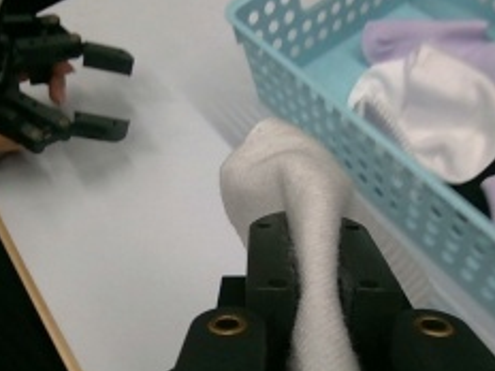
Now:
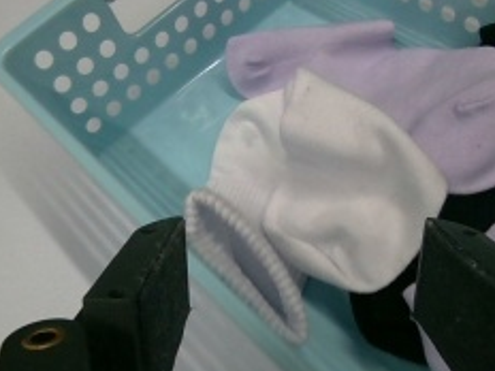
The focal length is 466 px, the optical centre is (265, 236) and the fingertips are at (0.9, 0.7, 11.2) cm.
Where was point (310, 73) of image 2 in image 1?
[430, 46]
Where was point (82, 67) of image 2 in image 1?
[272, 26]
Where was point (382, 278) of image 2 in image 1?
[468, 174]
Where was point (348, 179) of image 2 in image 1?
[449, 116]
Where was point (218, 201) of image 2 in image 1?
[378, 105]
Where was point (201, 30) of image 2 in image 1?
[346, 15]
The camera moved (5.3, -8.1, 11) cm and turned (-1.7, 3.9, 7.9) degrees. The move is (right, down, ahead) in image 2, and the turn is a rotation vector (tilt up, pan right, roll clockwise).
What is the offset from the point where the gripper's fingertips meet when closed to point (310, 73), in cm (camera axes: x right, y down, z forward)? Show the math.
Same point in image 1: (430, 46)
Lens distortion: small
With the camera's turn undone = (430, 46) rotated by (1.7, -3.9, -7.9) degrees = (369, 15)
Disparity in x = 369 - 310 = 59 px
Pixels from centre = 369 - 265 = 104 px
Depth = (focal length · move right - pixels from centre · move ahead) / disparity = (466 · 5.3 - 104 · 11) / 59 = (2469.8 - 1144) / 59 = 1325.8 / 59 = 22.5 cm
Right of the camera = (x - centre x) · depth / focal length = (310 - 265) · 22.5 / 466 = 2.2 cm
Down from the camera = (y - centre y) · depth / focal length = (73 - 236) · 22.5 / 466 = -7.9 cm
Offset = (right, down, depth) - fingertips = (2.2, -7.9, 22.5) - (0.9, 0.7, 11.2) = (1.3, -8.6, 11.3) cm
If I closed now, would that point be between the fingertips? no
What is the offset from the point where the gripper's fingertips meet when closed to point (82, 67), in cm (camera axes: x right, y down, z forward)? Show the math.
Same point in image 1: (272, 26)
Lens distortion: small
With the camera's turn undone = (272, 26) rotated by (1.7, -3.9, -7.9) degrees = (210, 12)
Disparity in x = 210 - 82 = 128 px
Pixels from centre = 210 - 265 = -55 px
Depth = (focal length · move right - pixels from centre · move ahead) / disparity = (466 · 5.3 - (-55) · 11) / 128 = (2469.8 - (-605)) / 128 = 3074.8 / 128 = 24.0 cm
Right of the camera = (x - centre x) · depth / focal length = (82 - 265) · 24.0 / 466 = -9.4 cm
Down from the camera = (y - centre y) · depth / focal length = (67 - 236) · 24.0 / 466 = -8.7 cm
Offset = (right, down, depth) - fingertips = (-9.4, -8.7, 24.0) - (0.9, 0.7, 11.2) = (-10.3, -9.4, 12.8) cm
If I closed now, would that point be between the fingertips? no
